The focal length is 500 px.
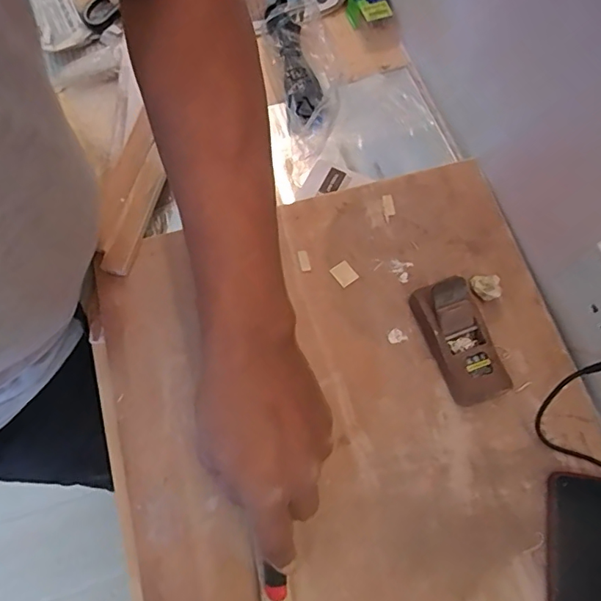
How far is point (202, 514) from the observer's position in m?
0.406

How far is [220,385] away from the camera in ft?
0.956

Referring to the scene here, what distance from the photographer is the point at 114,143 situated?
53.8cm

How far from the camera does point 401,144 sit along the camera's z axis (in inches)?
21.12

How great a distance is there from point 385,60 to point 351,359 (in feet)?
1.197

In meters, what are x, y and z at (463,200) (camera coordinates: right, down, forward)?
(0.160, -0.098, 0.489)

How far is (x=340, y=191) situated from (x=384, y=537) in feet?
1.033

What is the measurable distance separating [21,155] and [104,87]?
36.7 centimetres

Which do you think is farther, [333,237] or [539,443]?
[333,237]

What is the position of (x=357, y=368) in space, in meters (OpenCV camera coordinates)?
(0.050, 0.060, 0.440)

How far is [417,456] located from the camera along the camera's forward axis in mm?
417

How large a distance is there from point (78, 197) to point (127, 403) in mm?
191

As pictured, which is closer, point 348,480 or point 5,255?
point 5,255

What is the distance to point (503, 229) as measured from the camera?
1.579ft

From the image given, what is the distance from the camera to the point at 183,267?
1.576ft

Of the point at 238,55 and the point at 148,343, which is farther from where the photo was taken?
the point at 148,343

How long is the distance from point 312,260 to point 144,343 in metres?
0.173

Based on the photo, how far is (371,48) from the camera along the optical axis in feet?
1.919

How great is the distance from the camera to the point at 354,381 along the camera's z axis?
435mm

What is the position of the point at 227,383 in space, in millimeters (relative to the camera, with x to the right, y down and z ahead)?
(-42, 48, 290)

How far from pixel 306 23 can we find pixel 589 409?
0.494 meters

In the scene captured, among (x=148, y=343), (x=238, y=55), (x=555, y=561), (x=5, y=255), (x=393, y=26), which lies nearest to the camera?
(x=5, y=255)

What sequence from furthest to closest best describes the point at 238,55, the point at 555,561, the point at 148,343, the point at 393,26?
the point at 393,26 > the point at 148,343 > the point at 555,561 > the point at 238,55
